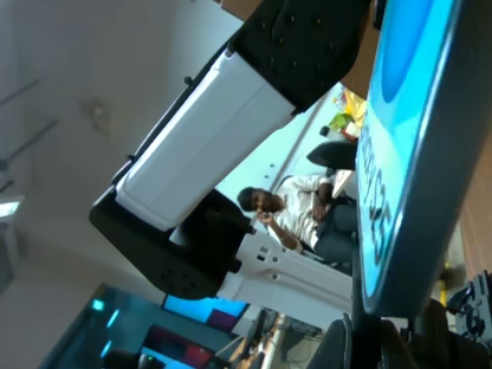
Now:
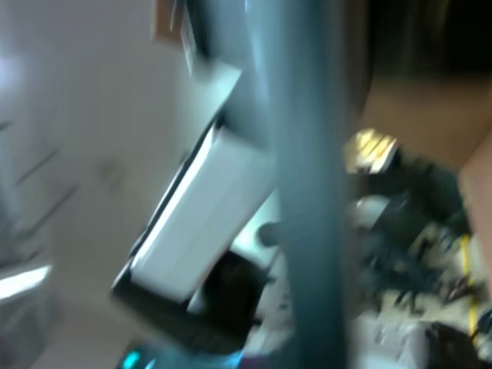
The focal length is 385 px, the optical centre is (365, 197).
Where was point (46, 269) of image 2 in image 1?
[17, 203]
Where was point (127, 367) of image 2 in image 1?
[97, 307]
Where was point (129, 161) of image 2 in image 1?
[117, 102]
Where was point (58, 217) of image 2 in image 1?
[36, 149]
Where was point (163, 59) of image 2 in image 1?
[164, 0]
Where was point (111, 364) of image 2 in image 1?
[79, 306]
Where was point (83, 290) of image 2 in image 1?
[55, 227]
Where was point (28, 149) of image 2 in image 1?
[9, 74]
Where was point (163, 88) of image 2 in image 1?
[160, 30]
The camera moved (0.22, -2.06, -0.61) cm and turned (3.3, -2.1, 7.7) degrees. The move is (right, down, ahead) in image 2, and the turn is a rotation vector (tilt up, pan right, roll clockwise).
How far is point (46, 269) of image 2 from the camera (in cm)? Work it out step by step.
Same point in image 1: (17, 203)
Lens distortion: too large to triangulate
Estimated depth ≈ 324.1 cm
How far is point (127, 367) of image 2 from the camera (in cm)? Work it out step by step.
Same point in image 1: (97, 307)
Lens distortion: small
With the camera's turn undone = (97, 307) rotated by (-3.3, 2.1, -7.7) degrees = (131, 363)
Shift in x = 131 - 127 = 4 px, too small to triangulate
Estimated depth ≈ 360.5 cm
